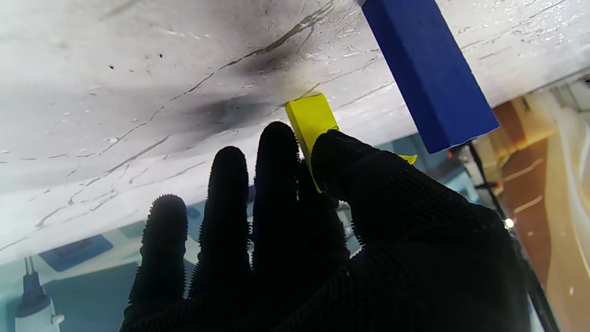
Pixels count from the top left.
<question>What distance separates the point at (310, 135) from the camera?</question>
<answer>The camera is 106mm from the point at (310, 135).</answer>
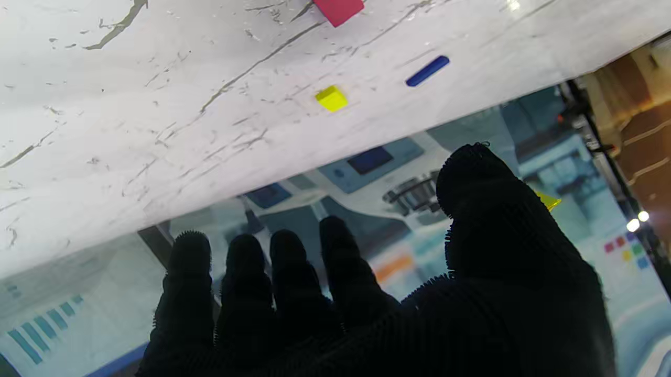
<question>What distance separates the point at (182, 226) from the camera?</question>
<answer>The camera is 617mm from the point at (182, 226).</answer>
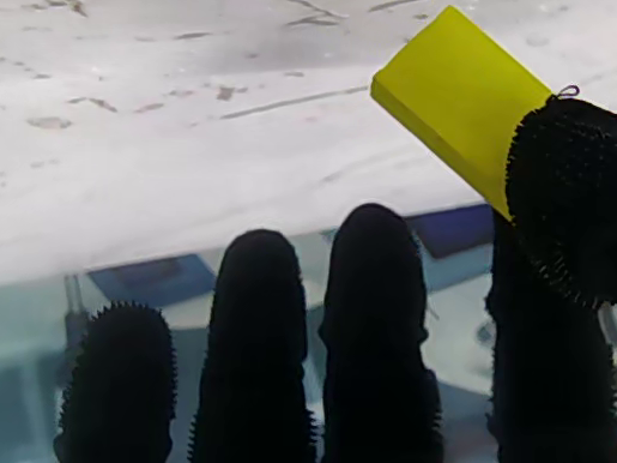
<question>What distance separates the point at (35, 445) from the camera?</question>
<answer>The camera is 513mm from the point at (35, 445).</answer>
